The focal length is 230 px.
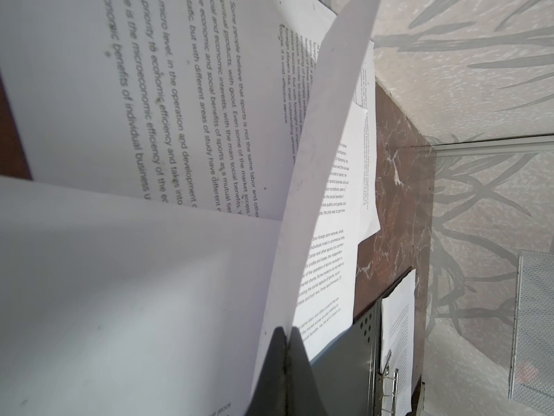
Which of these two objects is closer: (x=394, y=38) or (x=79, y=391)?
(x=79, y=391)

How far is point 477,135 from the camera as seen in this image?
0.606 meters

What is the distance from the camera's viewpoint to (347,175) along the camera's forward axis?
233mm

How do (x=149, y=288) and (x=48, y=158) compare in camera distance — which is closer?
(x=48, y=158)

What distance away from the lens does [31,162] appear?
71 mm

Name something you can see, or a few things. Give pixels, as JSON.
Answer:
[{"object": "white printed sheet", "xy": [315, 181]}]

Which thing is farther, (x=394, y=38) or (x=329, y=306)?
(x=394, y=38)

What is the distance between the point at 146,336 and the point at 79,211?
5.2cm

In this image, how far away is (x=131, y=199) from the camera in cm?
9.0

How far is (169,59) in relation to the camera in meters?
0.098

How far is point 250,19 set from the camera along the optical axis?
0.128 meters

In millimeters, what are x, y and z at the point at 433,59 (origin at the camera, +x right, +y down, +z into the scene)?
(202, -179, 290)

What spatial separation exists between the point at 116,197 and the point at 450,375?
101.4cm

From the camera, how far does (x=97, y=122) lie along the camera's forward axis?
3.21 inches

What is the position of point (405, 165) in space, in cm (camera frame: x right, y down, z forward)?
(23.6, -7.2, 41.4)

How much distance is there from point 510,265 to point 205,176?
87.1cm

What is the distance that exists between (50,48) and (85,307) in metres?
0.077

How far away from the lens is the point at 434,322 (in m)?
0.744
